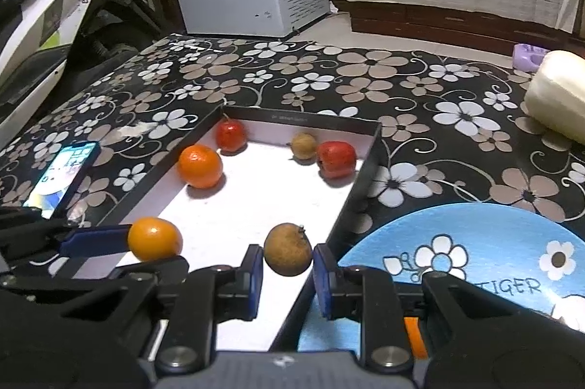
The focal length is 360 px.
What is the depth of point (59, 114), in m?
0.575
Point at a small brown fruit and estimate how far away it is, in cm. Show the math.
Pixel: (287, 248)
Endpoints: (277, 225), (297, 275)
Size in the image = sqrt((297 - 277)^2 + (275 - 225)^2) = 54 px
True size ≈ 2.2 cm
Depth = focal length * true size / size in the image = 360 * 2.2 / 54 = 14.7 cm
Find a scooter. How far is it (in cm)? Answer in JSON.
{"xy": [36, 11], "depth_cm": 86.4}
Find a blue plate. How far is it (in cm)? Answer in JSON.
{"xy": [499, 258], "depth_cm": 21.1}
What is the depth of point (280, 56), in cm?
57.3
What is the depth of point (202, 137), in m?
0.361
